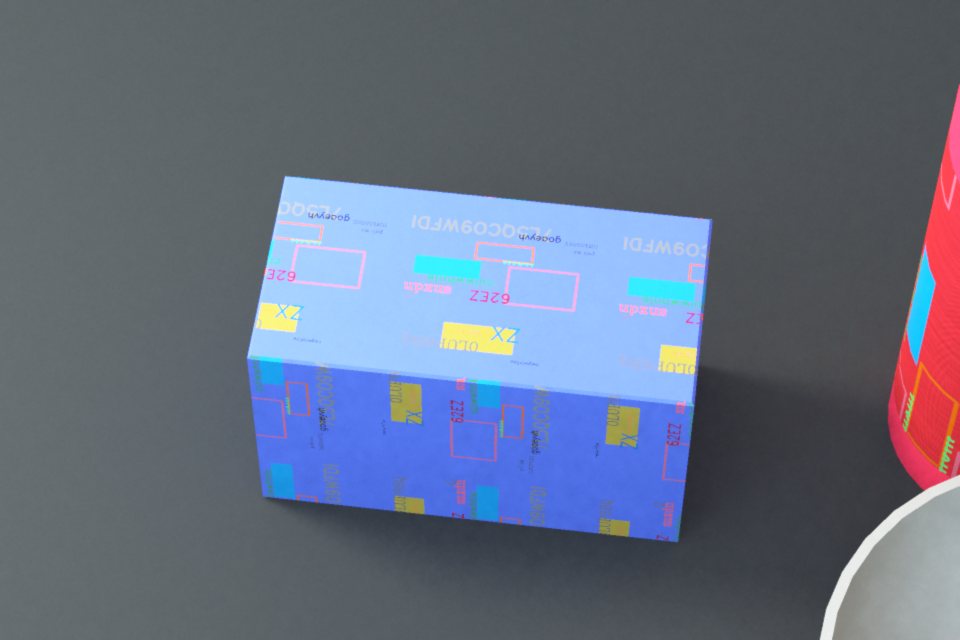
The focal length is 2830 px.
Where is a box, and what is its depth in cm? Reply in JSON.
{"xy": [479, 357], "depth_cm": 76.2}
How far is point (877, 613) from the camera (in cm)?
77.4
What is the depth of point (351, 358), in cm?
76.2
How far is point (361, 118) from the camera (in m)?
0.903
